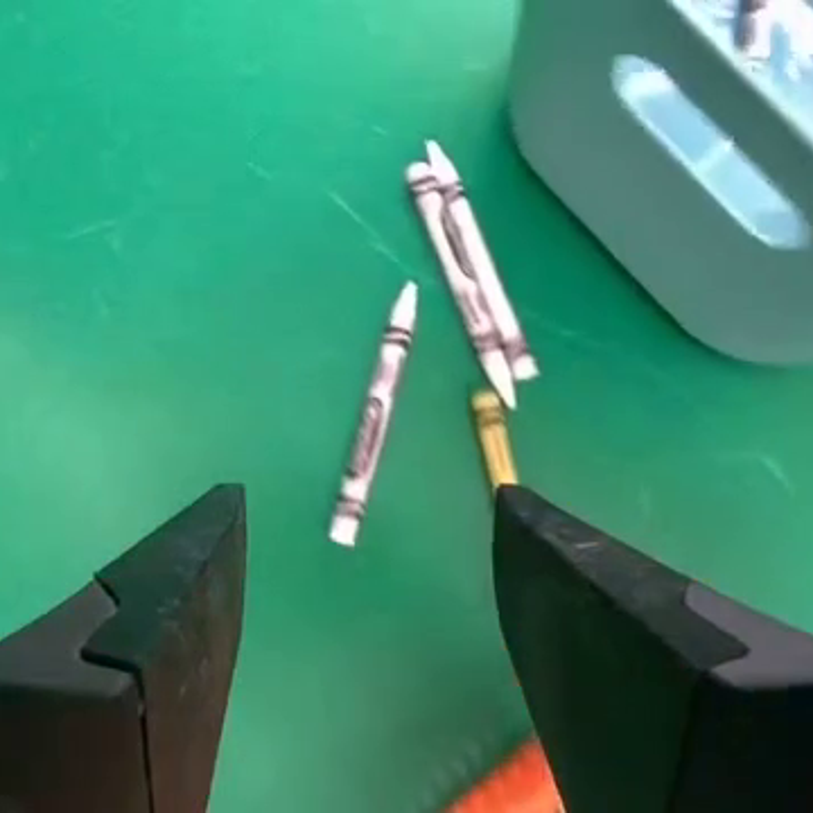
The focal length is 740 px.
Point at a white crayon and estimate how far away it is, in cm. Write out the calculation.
Location: (366, 452)
Edges: (339, 544), (413, 283)
Apparent size = √((413 - 339)² + (544 - 283)²) = 271 px
Real size ≈ 9.4 cm
Distance from the camera = focal length × real size / apparent size = 740 × 9.4 / 271 = 25.7 cm
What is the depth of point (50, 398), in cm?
25.5
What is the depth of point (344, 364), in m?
0.258
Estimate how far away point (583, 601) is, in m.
0.079
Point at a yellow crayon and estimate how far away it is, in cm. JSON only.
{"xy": [486, 403], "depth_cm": 24.8}
